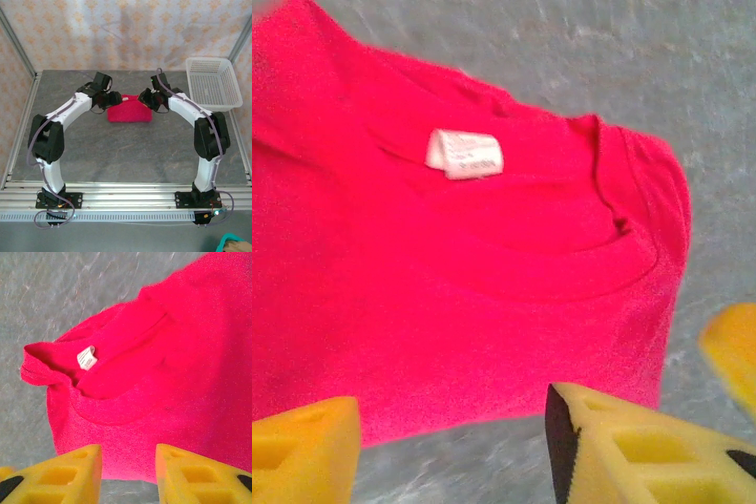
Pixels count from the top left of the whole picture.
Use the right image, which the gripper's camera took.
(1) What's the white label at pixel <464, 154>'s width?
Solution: 20 mm
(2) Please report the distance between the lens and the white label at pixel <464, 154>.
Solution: 174 mm
